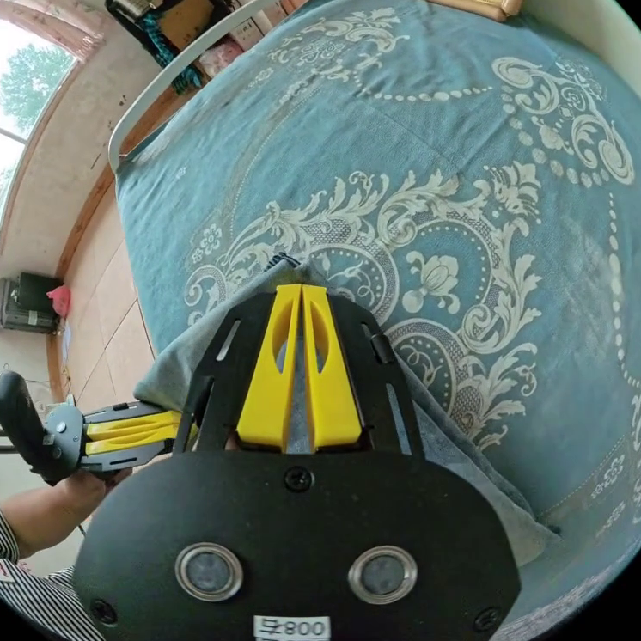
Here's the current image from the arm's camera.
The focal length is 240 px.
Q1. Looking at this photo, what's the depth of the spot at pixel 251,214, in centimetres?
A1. About 35 cm from the camera.

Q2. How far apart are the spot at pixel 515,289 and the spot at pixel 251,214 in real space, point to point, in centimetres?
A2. The distance is about 38 cm.

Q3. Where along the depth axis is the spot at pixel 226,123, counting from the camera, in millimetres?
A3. It's about 395 mm away.

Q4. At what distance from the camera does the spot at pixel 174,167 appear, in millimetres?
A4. It's 437 mm away.

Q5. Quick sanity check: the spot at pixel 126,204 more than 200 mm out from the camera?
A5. yes

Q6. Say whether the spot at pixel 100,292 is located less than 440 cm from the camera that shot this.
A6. yes

